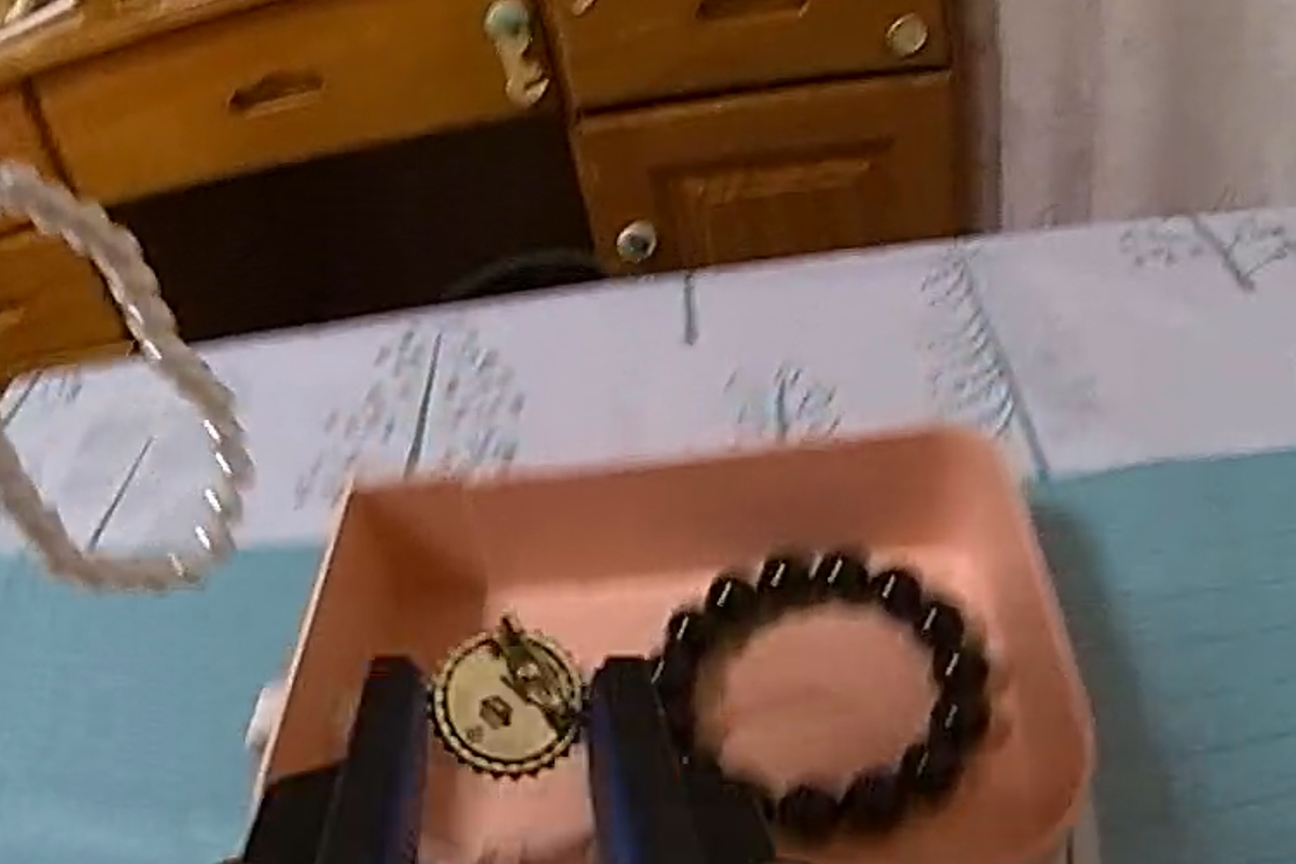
With the round gold brooch @ [500, 705] as the reference, the pink tray @ [844, 477] lies to the right in the picture.
the on-screen vertical direction for getting the round gold brooch @ [500, 705] to the pink tray @ [844, 477] is up
the depth move for the pink tray @ [844, 477] to reach the round gold brooch @ [500, 705], relative to the camera, is closer
